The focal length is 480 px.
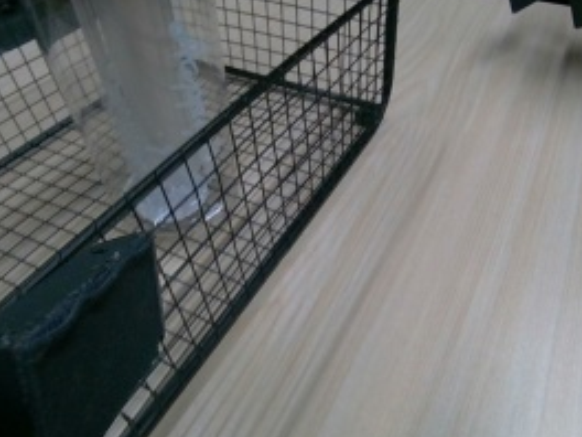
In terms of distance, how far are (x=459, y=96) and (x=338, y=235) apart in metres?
0.18

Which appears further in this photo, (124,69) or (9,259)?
(9,259)

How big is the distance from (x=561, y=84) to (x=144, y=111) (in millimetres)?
332

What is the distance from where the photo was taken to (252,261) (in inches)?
10.37

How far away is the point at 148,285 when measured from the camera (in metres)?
0.08

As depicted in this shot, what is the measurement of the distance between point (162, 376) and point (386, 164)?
188mm

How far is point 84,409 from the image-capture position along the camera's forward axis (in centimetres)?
6.8

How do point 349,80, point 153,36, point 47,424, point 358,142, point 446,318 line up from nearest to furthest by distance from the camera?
point 47,424 < point 153,36 < point 446,318 < point 358,142 < point 349,80

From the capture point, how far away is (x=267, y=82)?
0.20 m

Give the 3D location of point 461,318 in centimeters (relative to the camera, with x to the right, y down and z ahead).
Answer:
(8.5, 5.0, 22.9)

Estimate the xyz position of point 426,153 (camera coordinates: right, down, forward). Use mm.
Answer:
(94, -45, 322)

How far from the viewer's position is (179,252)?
0.27m

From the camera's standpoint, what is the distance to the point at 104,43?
184 mm

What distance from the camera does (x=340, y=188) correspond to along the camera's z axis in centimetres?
30.2

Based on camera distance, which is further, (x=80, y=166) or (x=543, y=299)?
(x=80, y=166)

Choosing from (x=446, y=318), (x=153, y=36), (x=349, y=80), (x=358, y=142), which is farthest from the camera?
(x=349, y=80)

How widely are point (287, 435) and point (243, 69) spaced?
12.38 inches

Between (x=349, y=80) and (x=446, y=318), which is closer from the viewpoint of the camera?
(x=446, y=318)

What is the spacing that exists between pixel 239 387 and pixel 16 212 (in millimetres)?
188

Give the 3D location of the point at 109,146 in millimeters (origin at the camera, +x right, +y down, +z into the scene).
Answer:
(-80, -32, 223)

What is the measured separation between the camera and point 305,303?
0.802 feet

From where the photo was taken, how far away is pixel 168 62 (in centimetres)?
19.7

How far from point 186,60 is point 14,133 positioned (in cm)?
23.3
